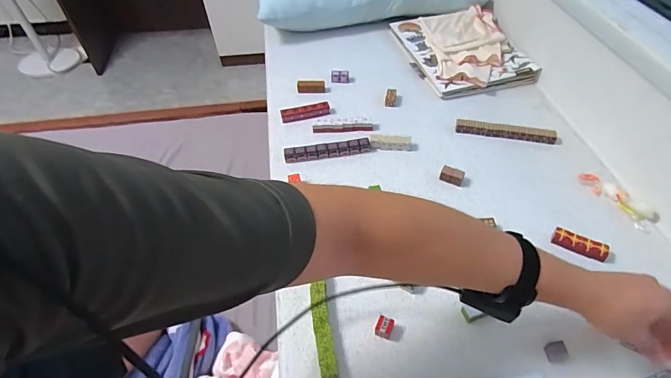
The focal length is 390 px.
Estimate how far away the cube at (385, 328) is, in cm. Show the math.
Endpoints: (388, 317), (380, 337)
Physical size ~ 2.8 cm
Size in the image = sqrt((388 - 380)**2 + (337 - 317)**2) = 22 px
Distance = focal length * physical size / size in the image = 390 * 2.8 / 22 = 49.6 cm
